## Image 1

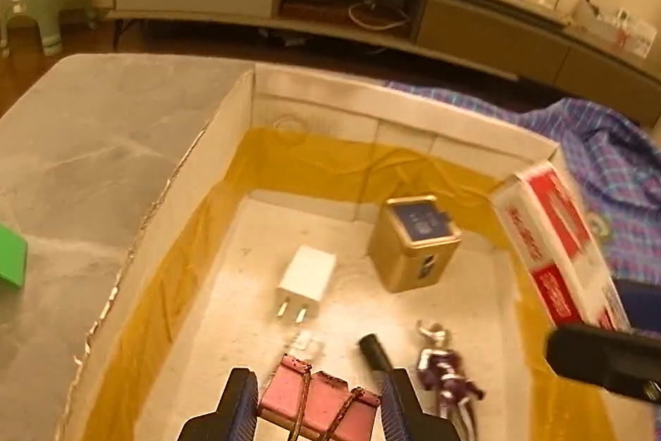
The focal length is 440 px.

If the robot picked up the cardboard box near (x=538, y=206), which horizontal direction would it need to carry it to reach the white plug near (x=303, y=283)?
left

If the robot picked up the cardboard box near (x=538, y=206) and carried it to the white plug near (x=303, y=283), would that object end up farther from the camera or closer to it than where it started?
farther

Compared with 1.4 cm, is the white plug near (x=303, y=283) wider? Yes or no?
Yes

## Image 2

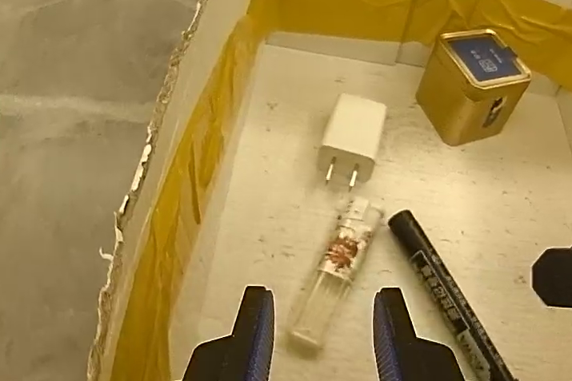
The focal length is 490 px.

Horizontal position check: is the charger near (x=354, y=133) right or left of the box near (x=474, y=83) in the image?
left

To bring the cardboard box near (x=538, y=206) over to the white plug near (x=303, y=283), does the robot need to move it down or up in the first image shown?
down

